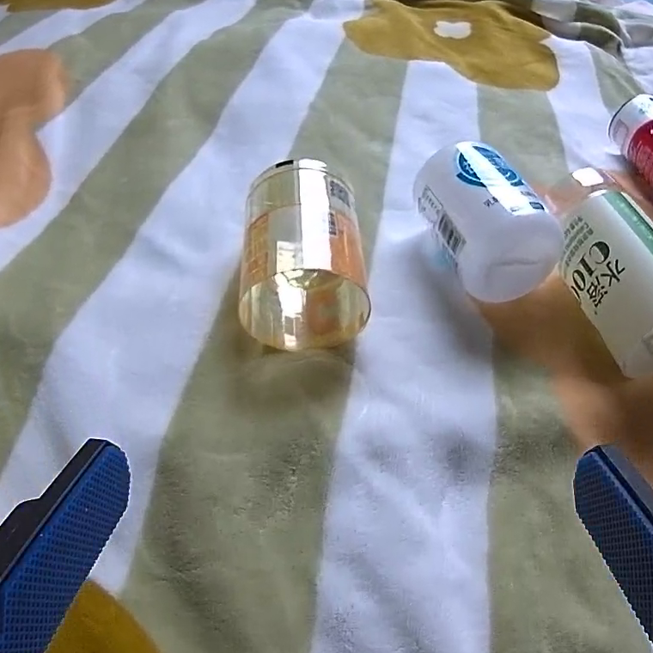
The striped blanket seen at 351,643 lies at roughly 15.4 centimetres from the camera.
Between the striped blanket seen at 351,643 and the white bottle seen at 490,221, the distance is 19.5 centimetres.
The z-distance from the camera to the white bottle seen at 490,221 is 24.9 centimetres.
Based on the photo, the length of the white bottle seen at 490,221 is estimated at 9.0 centimetres.
